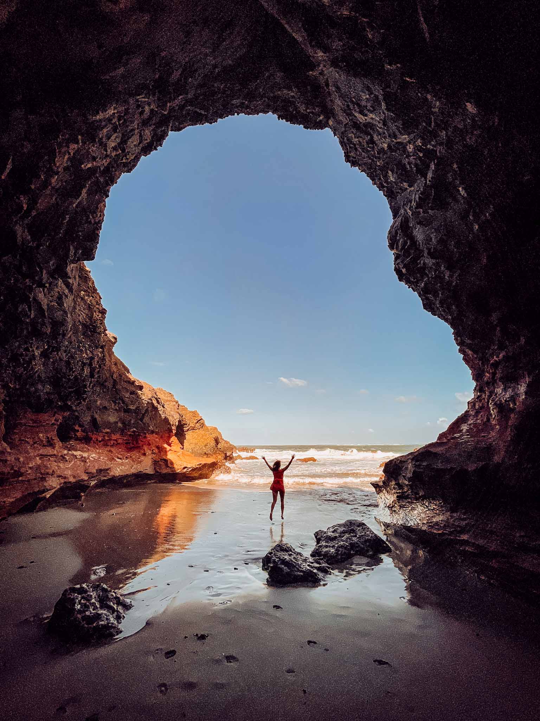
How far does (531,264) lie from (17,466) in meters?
9.97

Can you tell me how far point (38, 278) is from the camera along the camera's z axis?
17.6 feet

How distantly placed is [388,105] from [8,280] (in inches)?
260

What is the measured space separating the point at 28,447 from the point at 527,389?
994 centimetres

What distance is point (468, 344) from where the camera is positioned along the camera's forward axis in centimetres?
609

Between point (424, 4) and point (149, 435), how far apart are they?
13.1 meters

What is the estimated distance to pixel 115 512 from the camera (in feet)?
23.6

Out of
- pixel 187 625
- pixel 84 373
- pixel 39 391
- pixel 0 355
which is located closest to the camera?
pixel 187 625

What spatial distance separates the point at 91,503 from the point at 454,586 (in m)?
8.25

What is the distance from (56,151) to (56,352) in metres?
4.39

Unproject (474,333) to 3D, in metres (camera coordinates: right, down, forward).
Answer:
(3.87, -0.50, 5.64)

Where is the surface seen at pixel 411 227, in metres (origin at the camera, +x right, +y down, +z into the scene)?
(2.73, -2.57, 5.75)

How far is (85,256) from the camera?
240 inches

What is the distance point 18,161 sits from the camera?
407 cm

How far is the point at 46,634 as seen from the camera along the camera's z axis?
267 cm

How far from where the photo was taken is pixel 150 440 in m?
12.4

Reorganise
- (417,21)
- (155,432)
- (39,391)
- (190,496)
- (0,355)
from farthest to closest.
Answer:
(155,432)
(190,496)
(39,391)
(0,355)
(417,21)

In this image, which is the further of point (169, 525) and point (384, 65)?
point (169, 525)

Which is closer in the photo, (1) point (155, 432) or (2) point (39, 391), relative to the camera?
(2) point (39, 391)

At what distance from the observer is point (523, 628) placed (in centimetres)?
295

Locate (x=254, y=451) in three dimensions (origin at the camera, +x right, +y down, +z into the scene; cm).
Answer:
(-233, 1357, 4431)

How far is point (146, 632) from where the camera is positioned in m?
2.68

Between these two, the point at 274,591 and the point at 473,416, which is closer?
the point at 274,591
